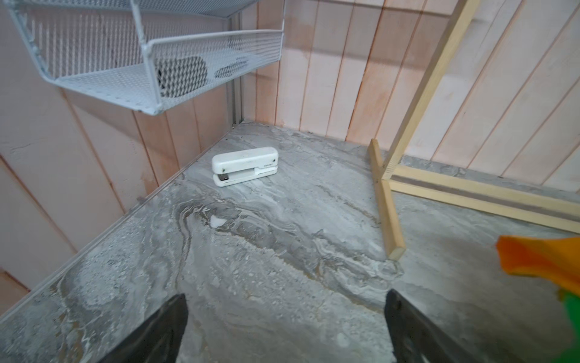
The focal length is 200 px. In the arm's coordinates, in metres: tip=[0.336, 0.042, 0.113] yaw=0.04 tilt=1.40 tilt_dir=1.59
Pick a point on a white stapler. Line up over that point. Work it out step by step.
White stapler: at (236, 167)
Spot straight below the gripper: below the image
Gap right in the image: about -0.066 m
Gap up in the image: about 0.211 m
Image right, in the arm's axes = (cos(yaw), sin(yaw)) = (cos(0.04), sin(0.04)) = (0.999, 0.040)
Image up, in the arm's axes = (-sin(yaw), cos(yaw)) = (-0.040, 0.999)
Move = gap right * image right + gap up * image up = -0.066 * (0.999, 0.040) + 0.211 * (-0.040, 0.999) = (-0.074, 0.208) m
Target = tip + move = (0.336, 0.042) + (-0.074, 0.208) = (0.262, 0.250) m
Distance to move = sqrt((-0.074)^2 + 0.208^2) = 0.221 m
Lined up to begin with (within 0.02 m)? 0.221 >= 0.02, so no
